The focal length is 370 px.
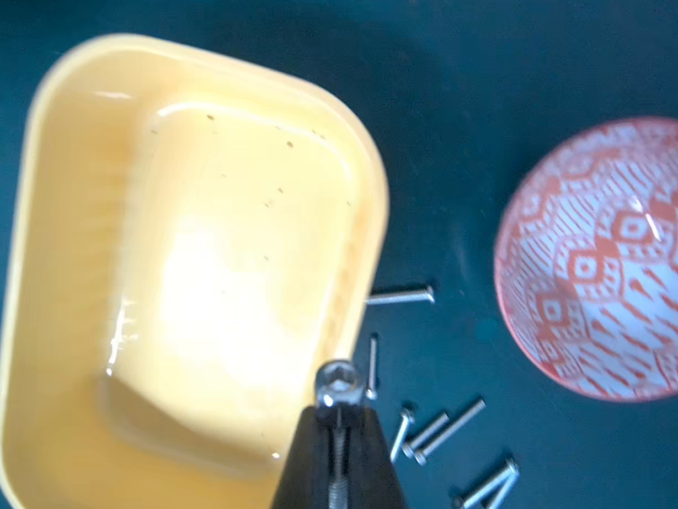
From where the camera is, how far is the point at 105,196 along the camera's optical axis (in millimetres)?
213

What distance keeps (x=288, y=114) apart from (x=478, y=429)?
217mm

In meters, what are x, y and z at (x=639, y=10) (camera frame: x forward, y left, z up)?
(0.197, -0.163, 0.124)

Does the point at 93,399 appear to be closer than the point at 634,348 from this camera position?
No

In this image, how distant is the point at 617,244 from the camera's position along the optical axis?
0.20 metres

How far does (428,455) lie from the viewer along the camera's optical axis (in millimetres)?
255

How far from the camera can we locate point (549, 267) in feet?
0.71

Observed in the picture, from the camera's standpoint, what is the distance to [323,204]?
0.22 m

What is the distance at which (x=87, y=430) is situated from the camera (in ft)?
0.79

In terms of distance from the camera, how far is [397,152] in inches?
8.61

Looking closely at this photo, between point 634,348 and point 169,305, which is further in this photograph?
point 169,305

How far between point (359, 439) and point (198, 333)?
0.19 metres

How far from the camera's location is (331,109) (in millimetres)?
170

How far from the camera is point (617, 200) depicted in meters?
0.19

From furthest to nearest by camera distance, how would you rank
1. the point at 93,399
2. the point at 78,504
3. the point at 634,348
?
the point at 93,399, the point at 78,504, the point at 634,348

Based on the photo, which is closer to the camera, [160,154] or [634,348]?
[634,348]

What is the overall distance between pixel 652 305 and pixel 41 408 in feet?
1.11

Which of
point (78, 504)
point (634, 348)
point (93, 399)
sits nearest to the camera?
point (634, 348)

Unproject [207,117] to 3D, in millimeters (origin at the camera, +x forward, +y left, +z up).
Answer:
(214, 79, 77)

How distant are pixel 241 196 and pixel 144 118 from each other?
0.07 m

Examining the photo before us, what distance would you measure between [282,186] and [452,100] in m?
0.11

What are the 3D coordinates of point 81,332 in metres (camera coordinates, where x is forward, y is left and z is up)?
(0.228, 0.159, -0.044)

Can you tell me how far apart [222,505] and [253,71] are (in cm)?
24.2
